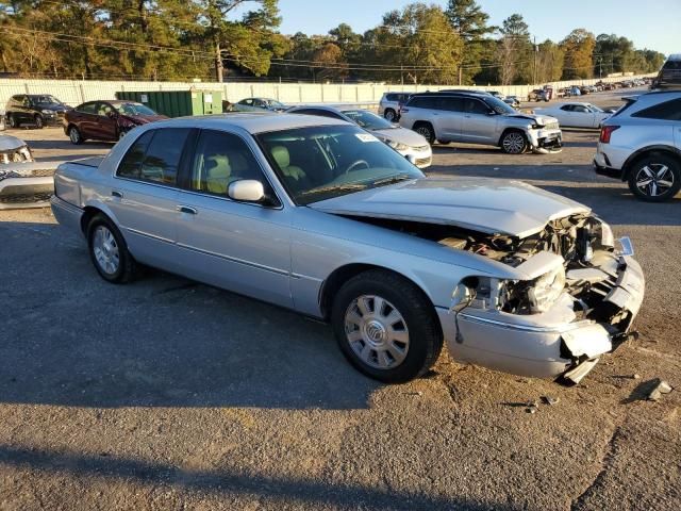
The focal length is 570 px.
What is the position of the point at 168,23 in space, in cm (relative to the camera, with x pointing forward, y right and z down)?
(5444, -1652, -2225)

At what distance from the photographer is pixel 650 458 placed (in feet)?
9.41

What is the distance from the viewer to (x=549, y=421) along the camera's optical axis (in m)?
3.21

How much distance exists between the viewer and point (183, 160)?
4.66 metres

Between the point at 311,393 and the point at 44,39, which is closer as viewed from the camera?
the point at 311,393

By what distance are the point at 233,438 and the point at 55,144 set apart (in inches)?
814

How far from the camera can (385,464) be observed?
9.40ft

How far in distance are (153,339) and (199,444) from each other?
4.87 feet

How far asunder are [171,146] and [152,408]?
2.34 m

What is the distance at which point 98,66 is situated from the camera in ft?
173

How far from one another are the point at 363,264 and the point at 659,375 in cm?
206

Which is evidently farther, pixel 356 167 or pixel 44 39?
pixel 44 39

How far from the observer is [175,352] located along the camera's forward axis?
4102 millimetres

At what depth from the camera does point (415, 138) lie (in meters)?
12.7

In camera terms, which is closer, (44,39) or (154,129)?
(154,129)

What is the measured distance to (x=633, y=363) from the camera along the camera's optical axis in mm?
3838

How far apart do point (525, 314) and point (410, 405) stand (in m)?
0.88

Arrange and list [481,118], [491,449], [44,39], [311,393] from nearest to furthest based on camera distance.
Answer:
[491,449], [311,393], [481,118], [44,39]

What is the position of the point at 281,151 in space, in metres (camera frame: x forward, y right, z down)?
(4.25, -0.44, -0.78)

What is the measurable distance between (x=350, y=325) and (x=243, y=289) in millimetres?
1033

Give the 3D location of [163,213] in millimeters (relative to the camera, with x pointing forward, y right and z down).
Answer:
(4707, -1473, -349)

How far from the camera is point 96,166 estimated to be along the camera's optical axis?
576 centimetres

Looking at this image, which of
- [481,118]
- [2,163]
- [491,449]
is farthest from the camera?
[481,118]
